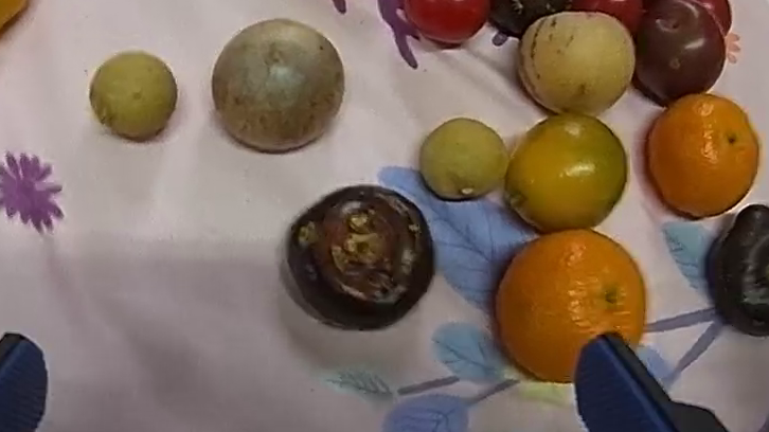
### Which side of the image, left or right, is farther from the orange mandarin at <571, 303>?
left

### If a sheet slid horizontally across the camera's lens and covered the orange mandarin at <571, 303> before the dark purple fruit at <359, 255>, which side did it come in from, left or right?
right

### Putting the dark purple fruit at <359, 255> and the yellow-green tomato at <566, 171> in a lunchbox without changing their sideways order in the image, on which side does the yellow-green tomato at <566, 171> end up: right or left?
right

